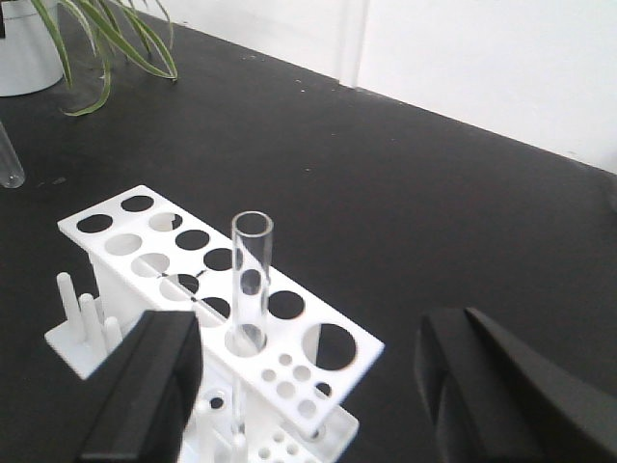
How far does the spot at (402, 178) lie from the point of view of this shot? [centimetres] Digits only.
61.4
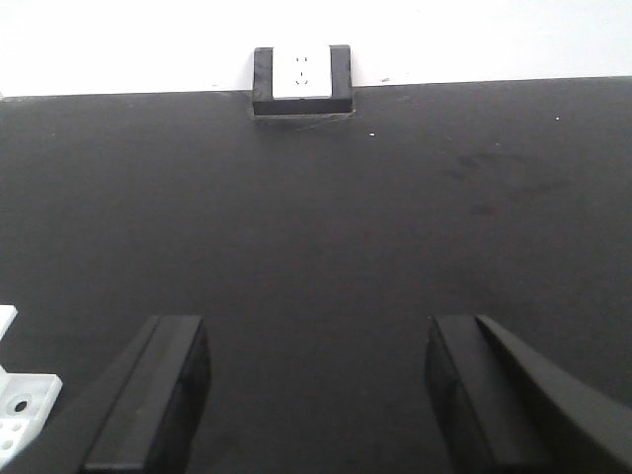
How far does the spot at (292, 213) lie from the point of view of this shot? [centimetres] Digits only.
55.4
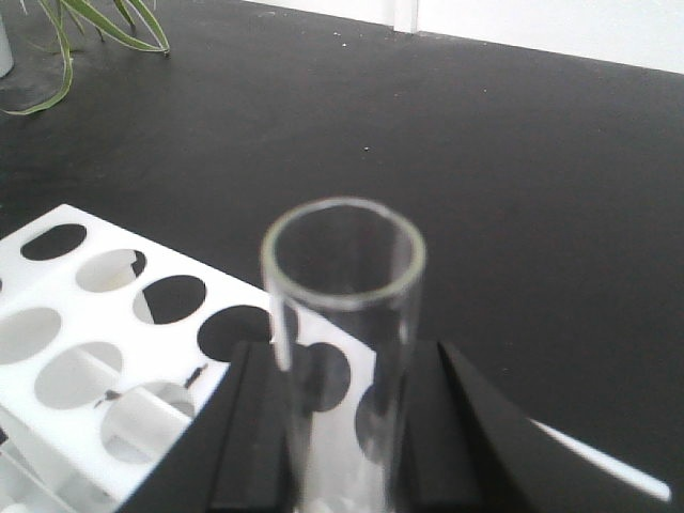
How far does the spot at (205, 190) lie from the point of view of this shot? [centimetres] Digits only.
40.6
